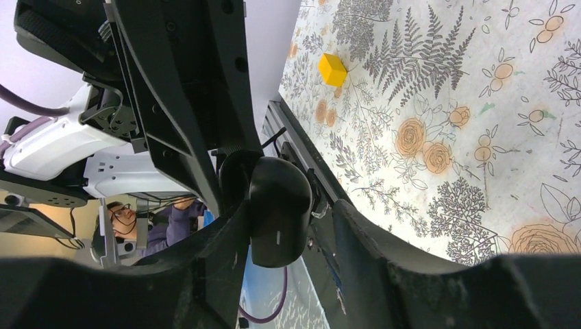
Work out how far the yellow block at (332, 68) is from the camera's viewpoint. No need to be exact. 0.41m
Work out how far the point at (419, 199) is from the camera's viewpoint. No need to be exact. 0.28m
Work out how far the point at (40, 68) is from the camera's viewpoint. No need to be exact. 0.60m
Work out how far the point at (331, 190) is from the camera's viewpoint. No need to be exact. 0.43m
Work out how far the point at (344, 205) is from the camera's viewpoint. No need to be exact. 0.13m
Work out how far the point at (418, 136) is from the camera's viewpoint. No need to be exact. 0.29m
